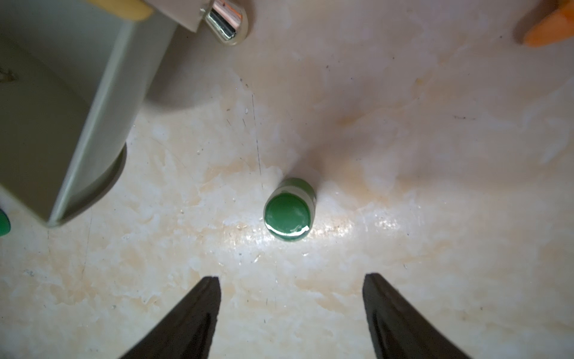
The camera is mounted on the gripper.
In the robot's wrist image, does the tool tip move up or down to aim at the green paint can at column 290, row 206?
Up
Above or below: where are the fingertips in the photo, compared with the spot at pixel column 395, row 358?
Above
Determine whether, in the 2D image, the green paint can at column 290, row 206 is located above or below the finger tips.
Above
